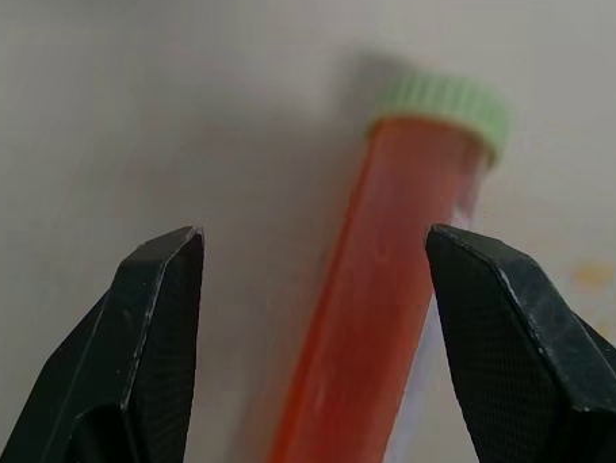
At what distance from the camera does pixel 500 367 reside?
2.93 inches

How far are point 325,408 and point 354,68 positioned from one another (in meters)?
0.091

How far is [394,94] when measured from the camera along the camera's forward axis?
137mm

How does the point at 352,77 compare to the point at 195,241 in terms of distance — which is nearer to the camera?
the point at 195,241

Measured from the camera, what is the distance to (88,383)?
0.061 meters

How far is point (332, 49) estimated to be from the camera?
0.149 m

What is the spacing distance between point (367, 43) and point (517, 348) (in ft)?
0.352

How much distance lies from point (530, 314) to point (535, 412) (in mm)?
12

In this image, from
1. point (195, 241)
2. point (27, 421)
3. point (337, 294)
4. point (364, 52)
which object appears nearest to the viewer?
point (27, 421)

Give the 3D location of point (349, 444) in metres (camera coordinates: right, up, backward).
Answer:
(0.009, -0.044, -0.114)

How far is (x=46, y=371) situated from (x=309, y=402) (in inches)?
2.51

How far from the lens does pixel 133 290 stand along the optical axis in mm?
71

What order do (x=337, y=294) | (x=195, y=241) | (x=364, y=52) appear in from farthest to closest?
1. (x=364, y=52)
2. (x=337, y=294)
3. (x=195, y=241)

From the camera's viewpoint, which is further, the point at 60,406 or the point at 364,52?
the point at 364,52

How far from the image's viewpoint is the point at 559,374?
6.4 centimetres

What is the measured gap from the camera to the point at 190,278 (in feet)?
0.298

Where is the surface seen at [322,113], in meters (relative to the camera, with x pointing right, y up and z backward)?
(0.004, 0.033, -0.145)

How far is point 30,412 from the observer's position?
6.0 centimetres

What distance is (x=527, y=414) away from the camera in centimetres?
6.9

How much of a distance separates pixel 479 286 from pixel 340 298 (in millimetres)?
45

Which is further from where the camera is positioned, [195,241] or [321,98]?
[321,98]

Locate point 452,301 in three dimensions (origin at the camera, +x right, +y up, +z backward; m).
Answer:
(0.025, -0.012, -0.094)
